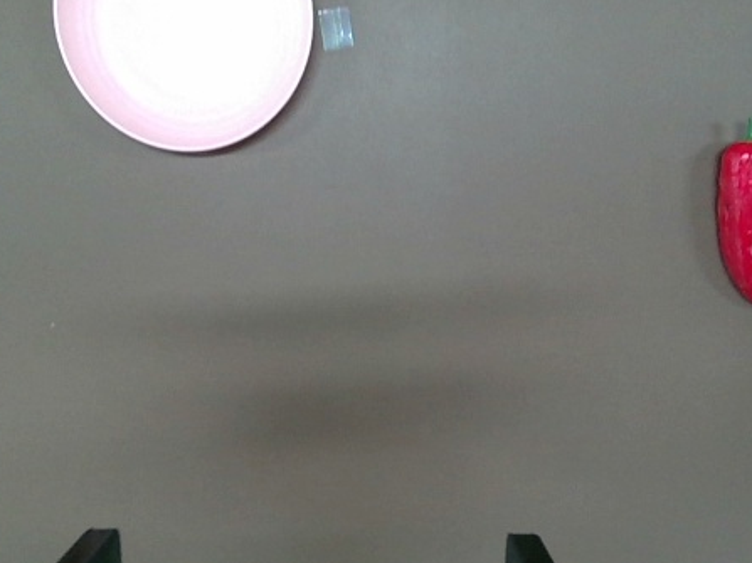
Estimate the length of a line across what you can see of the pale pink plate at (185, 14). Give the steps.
True size ≈ 19.6 cm
Opposite edges: (54, 20), (312, 20)
Size in pixels = 312 - 54 = 258 px
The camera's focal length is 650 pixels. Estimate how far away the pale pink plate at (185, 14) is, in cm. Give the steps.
Depth = focal length * true size / size in pixels = 650 * 19.6 / 258 = 49.4 cm
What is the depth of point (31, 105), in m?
0.533
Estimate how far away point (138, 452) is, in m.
0.597
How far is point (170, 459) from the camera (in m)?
0.598
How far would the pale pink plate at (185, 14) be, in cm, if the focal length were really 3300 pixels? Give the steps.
Depth = focal length * true size / size in pixels = 3300 * 19.6 / 258 = 250.7 cm
